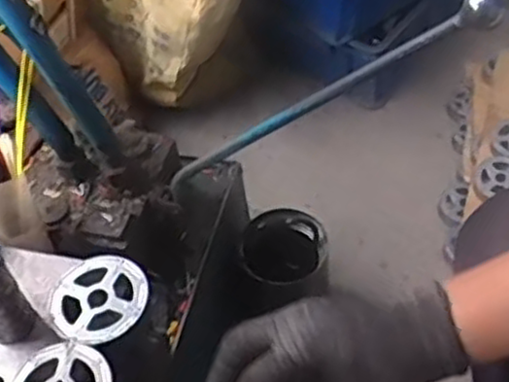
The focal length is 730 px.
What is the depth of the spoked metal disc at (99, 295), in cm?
57.9
